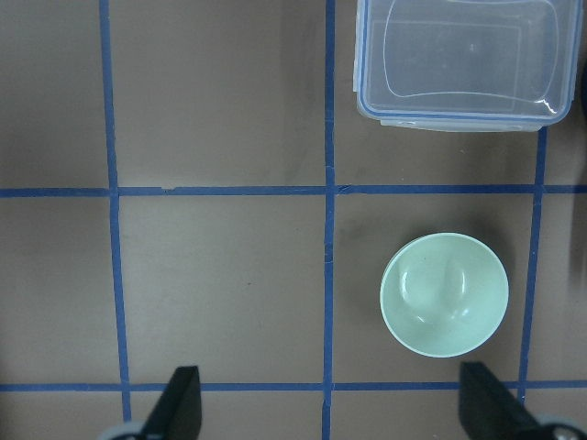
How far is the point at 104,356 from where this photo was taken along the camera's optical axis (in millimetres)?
510

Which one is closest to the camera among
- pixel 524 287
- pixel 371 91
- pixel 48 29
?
pixel 371 91

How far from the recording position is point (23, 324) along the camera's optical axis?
19.83 inches

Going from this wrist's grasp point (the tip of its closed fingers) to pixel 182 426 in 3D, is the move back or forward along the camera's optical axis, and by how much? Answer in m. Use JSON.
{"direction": "back", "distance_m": 0.037}

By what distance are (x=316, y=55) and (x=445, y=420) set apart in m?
0.460

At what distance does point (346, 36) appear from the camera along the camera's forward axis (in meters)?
0.456

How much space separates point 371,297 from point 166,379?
0.266 meters

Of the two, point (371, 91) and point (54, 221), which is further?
point (54, 221)

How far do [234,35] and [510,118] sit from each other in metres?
0.291

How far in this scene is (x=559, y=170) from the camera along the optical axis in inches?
18.84

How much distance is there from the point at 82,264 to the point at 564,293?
0.566m

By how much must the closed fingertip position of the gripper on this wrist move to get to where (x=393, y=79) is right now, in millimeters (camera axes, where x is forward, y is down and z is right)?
(230, -188, 79)

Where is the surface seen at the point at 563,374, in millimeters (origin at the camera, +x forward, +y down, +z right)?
(516, 187, 328)

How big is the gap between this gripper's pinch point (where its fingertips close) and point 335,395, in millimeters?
394

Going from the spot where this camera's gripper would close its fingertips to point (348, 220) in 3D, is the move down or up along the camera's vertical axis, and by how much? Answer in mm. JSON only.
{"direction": "up", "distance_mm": 59}

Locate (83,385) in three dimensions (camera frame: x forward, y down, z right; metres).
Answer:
(0.516, 0.200, -0.257)

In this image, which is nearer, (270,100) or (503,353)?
(270,100)

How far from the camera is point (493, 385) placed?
0.126 m

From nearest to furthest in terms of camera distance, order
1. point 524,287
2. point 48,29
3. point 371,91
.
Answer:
point 371,91, point 48,29, point 524,287

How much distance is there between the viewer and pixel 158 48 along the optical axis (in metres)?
0.457

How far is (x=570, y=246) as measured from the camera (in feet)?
1.613

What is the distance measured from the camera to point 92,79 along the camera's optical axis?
0.462 m

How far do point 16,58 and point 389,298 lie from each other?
1.588 feet

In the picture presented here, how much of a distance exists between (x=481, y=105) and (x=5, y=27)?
49.8cm

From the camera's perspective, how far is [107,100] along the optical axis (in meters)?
0.466

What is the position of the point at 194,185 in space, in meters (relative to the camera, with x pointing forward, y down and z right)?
(0.480, -0.040, -0.112)

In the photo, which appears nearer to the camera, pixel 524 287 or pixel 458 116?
pixel 458 116
